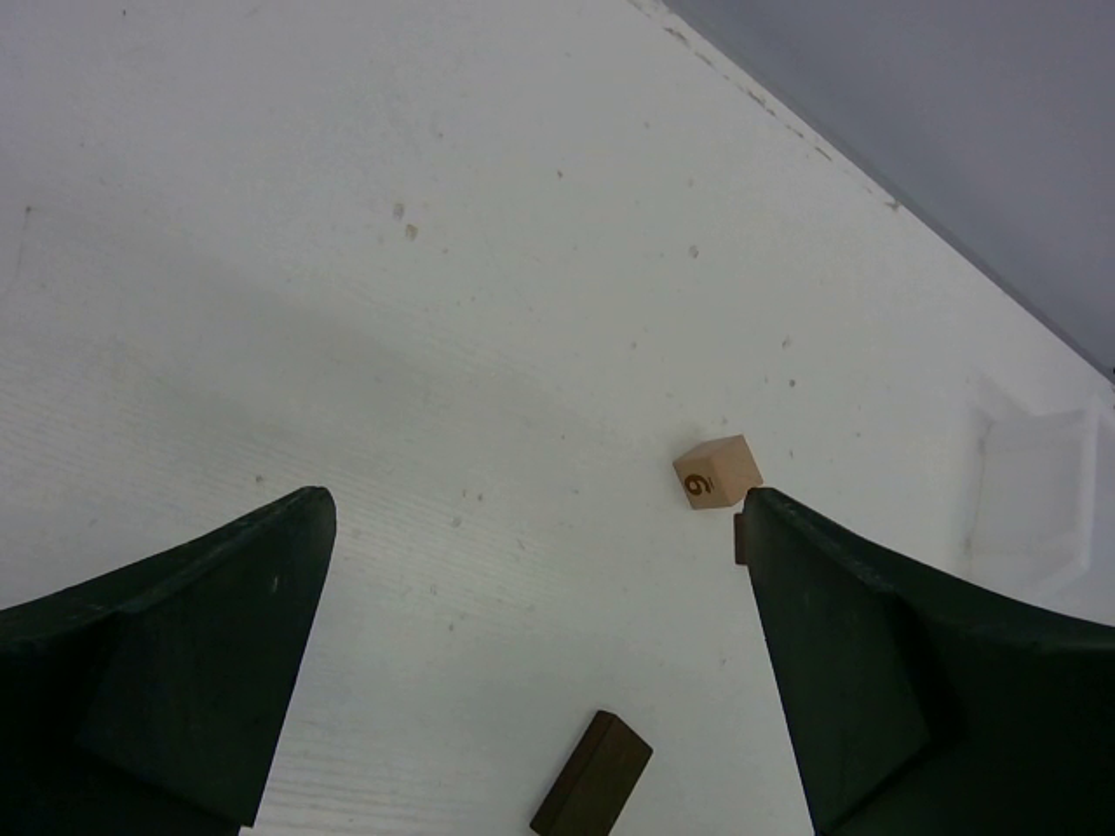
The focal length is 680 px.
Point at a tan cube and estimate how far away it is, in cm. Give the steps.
Pixel: (718, 471)
Edge pixels: (685, 489), (752, 458)
Apparent size = sqrt((752 - 685)^2 + (489 - 458)^2) = 74 px
Real size: about 4.0 cm
Distance from the camera = focal length * real size / apparent size = 680 * 4.0 / 74 = 36.8 cm
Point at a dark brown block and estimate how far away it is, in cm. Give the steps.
Pixel: (586, 800)
Edge pixels: (565, 768), (624, 803)
Apparent size = sqrt((624 - 565)^2 + (803 - 768)^2) = 69 px
Real size: about 3.2 cm
Distance from the camera = focal length * real size / apparent size = 680 * 3.2 / 69 = 31.5 cm
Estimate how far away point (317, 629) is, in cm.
26.7
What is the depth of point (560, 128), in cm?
37.8
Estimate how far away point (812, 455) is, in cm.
44.3
